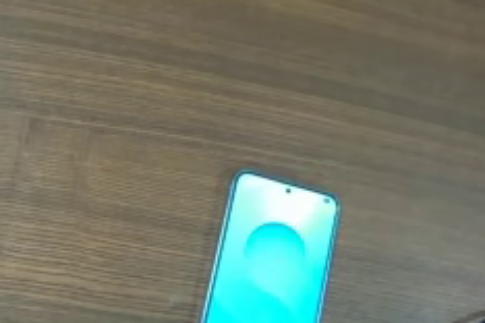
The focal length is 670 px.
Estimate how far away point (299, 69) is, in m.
0.444
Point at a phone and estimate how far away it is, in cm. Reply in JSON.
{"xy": [278, 228], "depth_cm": 41.2}
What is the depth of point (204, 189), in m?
0.416
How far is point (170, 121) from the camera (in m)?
0.420
